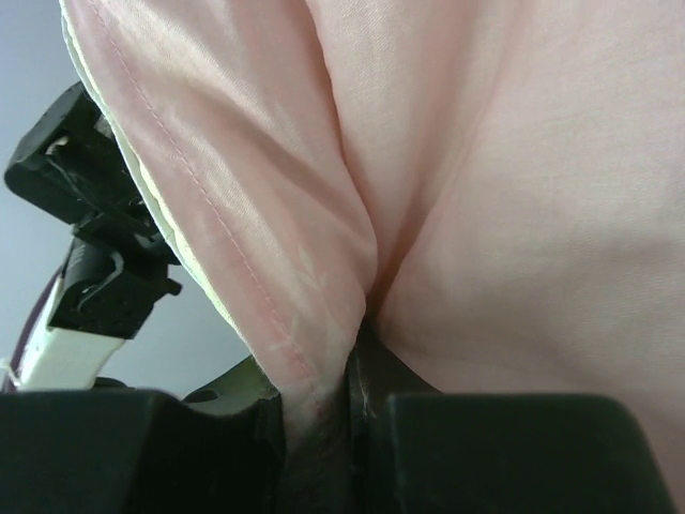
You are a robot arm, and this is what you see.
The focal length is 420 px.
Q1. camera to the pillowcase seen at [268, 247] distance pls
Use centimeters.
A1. 9.5 centimeters.

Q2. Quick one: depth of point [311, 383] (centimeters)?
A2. Depth: 9.4 centimeters.

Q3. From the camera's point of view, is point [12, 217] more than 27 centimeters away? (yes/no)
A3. Yes.

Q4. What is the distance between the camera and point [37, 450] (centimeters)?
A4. About 3.1 centimeters from the camera.

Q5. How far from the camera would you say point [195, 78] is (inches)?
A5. Roughly 3.9 inches.

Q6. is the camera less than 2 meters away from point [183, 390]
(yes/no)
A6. Yes.

